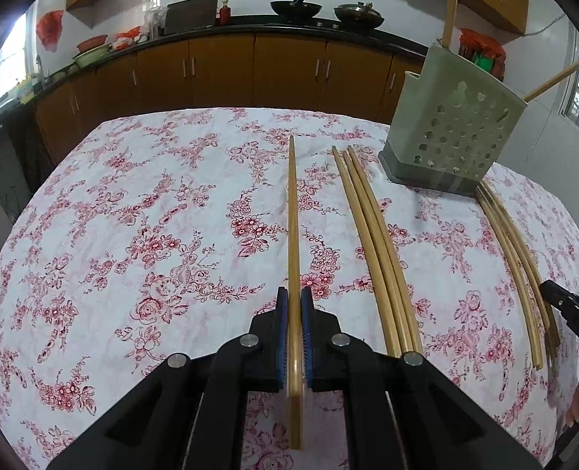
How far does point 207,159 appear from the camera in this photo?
0.709 ft

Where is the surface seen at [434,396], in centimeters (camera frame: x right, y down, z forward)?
(4.3, 4.9, 4.8)

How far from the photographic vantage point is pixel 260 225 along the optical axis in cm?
16.6

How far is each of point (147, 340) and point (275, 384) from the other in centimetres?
8.9

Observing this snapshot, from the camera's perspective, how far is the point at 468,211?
206mm

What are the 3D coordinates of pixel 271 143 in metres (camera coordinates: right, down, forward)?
(-0.020, -0.100, 0.241)

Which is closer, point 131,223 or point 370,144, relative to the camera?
point 131,223

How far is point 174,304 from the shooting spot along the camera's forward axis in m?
0.123

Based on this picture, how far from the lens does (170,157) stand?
0.709ft

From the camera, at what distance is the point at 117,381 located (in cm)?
8.5

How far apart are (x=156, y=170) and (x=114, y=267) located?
0.113 meters

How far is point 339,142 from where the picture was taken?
0.842ft

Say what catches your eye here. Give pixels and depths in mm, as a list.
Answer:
- pale green perforated utensil holder (453, 122): 157 mm
- wooden chopstick (293, 225): 155 mm

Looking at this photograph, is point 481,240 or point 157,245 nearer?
point 157,245

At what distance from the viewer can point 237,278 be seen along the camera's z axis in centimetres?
13.8

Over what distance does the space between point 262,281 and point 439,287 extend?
126 mm

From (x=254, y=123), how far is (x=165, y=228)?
186 millimetres

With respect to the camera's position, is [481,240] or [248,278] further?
[481,240]
